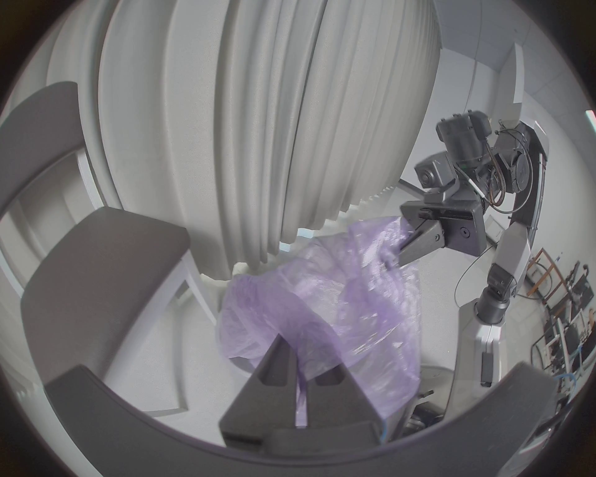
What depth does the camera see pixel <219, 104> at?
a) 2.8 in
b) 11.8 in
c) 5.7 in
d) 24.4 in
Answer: b)
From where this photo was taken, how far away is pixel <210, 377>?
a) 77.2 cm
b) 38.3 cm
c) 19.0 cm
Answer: b)
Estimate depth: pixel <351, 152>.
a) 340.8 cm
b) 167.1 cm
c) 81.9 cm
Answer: c)
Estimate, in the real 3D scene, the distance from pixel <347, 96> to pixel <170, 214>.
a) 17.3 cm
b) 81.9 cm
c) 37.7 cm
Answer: b)
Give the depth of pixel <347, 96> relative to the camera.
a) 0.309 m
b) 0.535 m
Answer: b)
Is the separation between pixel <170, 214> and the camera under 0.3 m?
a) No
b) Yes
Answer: a)
